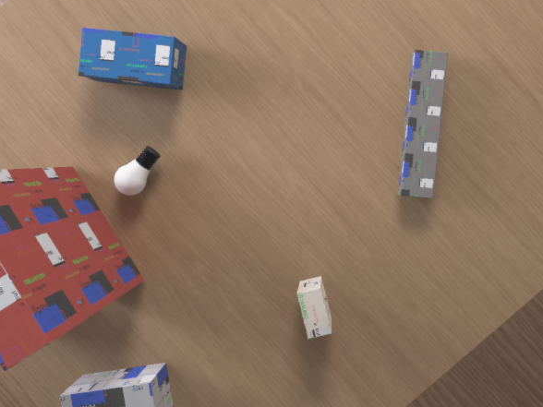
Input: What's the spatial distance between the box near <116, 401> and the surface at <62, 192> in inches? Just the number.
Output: 11.7
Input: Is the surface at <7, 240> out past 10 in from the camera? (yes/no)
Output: Yes.
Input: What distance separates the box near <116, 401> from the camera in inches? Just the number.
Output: 32.6
